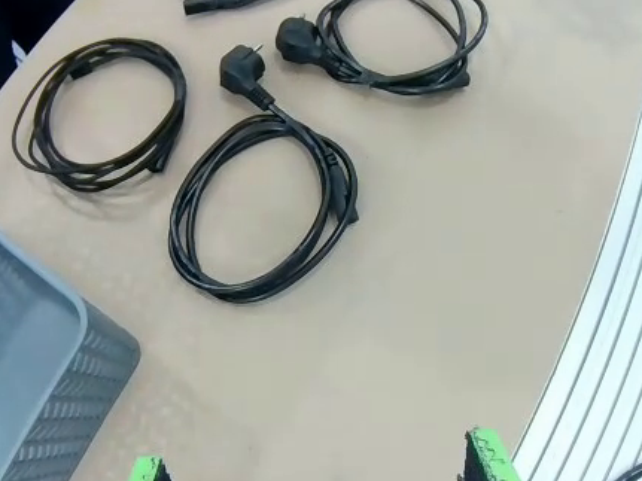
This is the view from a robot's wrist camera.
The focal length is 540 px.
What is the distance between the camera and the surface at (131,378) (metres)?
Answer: 0.402 m
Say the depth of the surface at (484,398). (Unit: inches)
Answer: 15.6 in
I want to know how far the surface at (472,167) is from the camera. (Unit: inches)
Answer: 18.0 in
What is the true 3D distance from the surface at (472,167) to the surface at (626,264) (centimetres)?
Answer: 28.0 cm
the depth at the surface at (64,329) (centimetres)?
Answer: 41.0 cm
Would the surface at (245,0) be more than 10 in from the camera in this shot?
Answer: Yes
